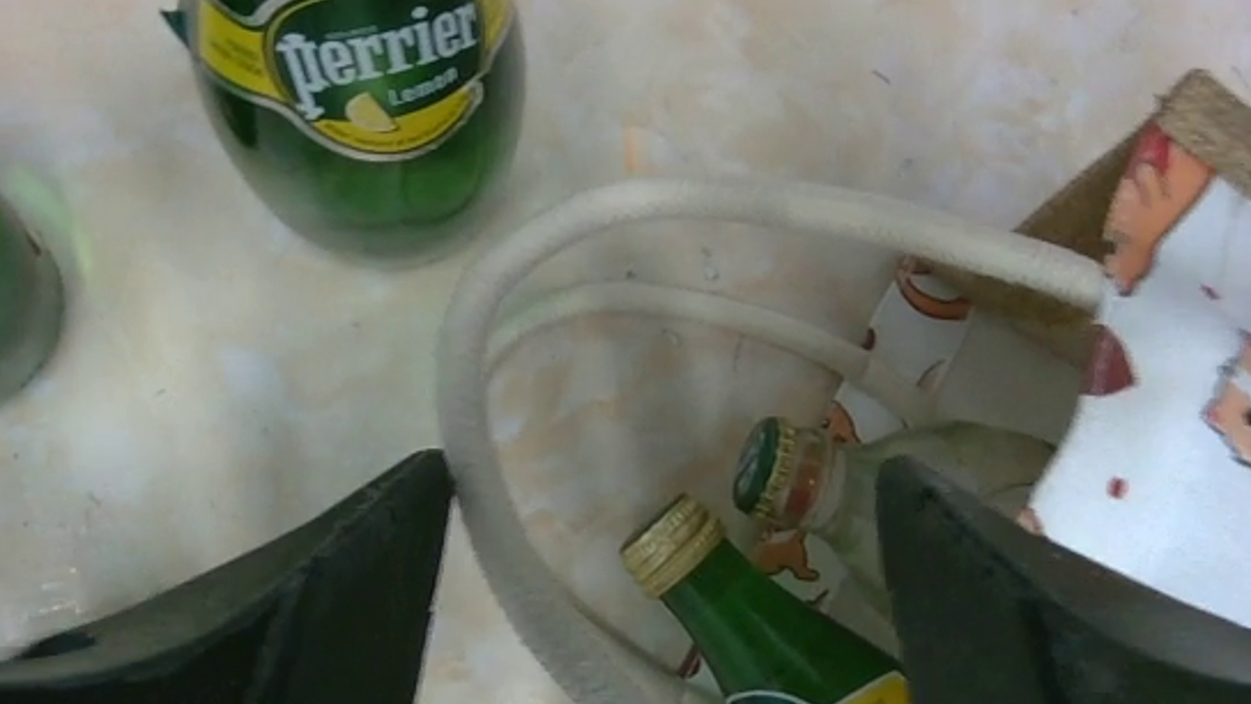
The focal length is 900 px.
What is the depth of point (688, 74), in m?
0.284
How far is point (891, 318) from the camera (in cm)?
28.9
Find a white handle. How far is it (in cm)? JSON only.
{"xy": [596, 670], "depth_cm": 14.3}
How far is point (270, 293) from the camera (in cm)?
24.8
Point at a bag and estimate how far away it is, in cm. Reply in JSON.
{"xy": [1215, 166], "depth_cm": 17.9}
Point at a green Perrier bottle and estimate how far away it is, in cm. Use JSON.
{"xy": [348, 26], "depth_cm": 13.3}
